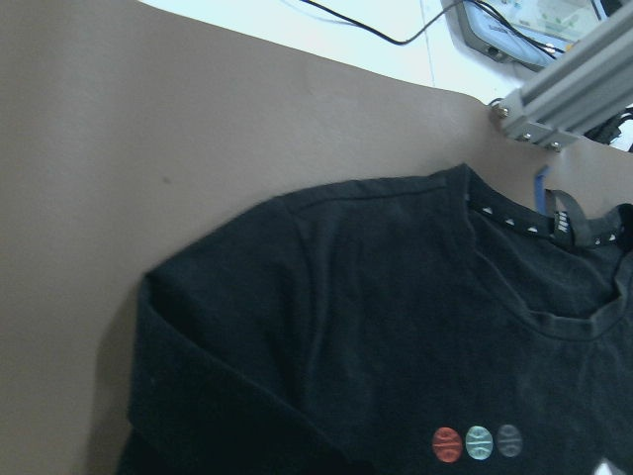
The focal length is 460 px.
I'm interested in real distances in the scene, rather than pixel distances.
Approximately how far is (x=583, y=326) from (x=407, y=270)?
0.474 feet

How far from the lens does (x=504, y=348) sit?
0.287m

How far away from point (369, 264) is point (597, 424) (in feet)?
0.628

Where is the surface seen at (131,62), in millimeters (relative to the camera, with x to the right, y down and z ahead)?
(-103, -99, 256)

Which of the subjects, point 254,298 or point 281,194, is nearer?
point 254,298

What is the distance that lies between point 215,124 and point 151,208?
6.5 cm

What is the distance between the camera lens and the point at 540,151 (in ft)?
1.237

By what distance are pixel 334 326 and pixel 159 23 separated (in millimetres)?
205

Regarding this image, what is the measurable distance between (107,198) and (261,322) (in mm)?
96

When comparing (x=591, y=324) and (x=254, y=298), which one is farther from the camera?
(x=591, y=324)

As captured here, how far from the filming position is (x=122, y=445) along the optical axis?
0.189 meters

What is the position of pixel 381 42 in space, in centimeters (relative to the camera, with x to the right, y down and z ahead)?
(7.2, -22.3, 51.7)

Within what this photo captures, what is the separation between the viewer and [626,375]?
32.9 centimetres

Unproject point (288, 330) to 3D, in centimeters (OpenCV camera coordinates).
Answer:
(-1.4, 4.5, 23.1)

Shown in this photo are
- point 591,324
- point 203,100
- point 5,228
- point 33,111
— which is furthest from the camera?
point 591,324

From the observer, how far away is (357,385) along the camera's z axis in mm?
237

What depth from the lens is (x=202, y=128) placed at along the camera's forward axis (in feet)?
0.851

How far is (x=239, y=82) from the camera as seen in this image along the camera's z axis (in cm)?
28.2

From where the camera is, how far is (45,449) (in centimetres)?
17.8

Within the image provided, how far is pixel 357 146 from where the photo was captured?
11.90 inches

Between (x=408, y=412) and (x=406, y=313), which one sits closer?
(x=408, y=412)

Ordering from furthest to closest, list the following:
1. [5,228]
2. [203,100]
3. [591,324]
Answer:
1. [591,324]
2. [203,100]
3. [5,228]

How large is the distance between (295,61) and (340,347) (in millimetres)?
189
